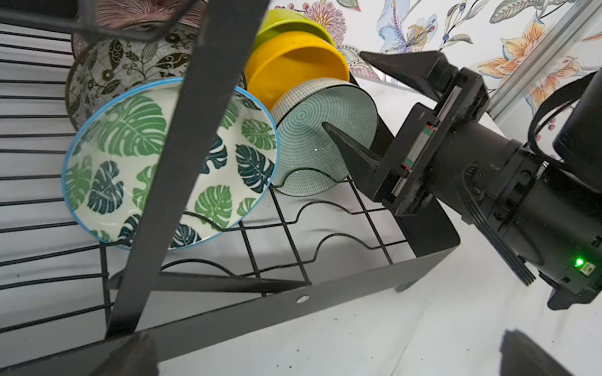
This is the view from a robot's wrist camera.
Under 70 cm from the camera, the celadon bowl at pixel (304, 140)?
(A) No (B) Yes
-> (B)
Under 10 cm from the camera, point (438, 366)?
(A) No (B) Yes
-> (A)
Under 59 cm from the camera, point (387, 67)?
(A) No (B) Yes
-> (B)
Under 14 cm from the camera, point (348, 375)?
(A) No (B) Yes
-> (A)
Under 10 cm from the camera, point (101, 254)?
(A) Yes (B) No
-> (B)
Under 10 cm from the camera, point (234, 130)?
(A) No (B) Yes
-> (A)
